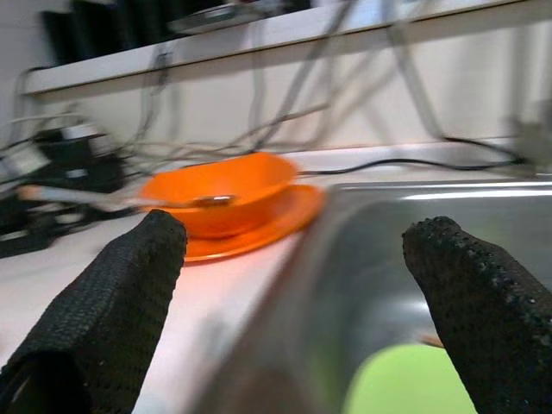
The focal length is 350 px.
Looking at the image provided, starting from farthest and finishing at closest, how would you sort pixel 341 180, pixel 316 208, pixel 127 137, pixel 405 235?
pixel 127 137 → pixel 341 180 → pixel 316 208 → pixel 405 235

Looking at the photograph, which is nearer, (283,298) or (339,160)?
(283,298)

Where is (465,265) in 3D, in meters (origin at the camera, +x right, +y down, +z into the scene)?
(0.042, 0.014, 0.075)

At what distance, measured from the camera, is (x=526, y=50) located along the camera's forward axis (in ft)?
1.410

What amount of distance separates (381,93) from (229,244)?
31.8cm

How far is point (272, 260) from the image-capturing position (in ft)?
1.079

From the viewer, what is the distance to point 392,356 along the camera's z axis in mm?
387

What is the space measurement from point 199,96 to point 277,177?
25.9 centimetres

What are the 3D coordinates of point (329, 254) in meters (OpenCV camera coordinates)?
(0.054, 0.051, 0.349)

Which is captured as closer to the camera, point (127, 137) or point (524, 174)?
point (524, 174)

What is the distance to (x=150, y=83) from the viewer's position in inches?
24.48

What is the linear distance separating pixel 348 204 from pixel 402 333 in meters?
0.172

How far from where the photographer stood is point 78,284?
6.5cm

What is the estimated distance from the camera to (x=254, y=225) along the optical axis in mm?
384

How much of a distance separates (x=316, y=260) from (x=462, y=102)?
32.7 cm

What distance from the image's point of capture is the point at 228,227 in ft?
1.184

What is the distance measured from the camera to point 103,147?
63.2cm

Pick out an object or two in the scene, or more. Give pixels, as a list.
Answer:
- metal utensil (129,200)
